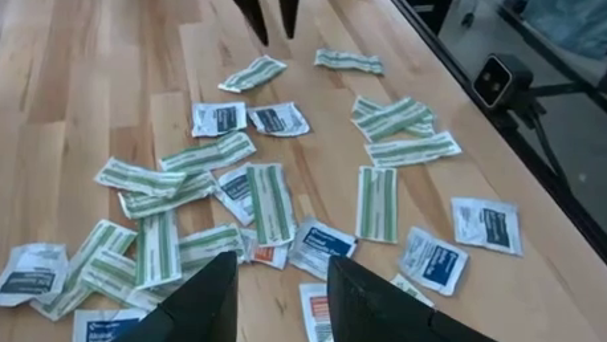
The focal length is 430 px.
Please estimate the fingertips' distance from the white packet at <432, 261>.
276 millimetres.
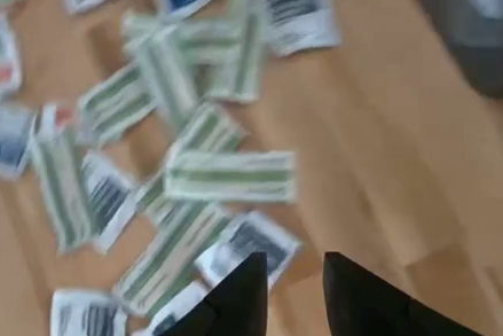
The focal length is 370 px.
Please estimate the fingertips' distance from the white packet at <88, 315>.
194 millimetres.
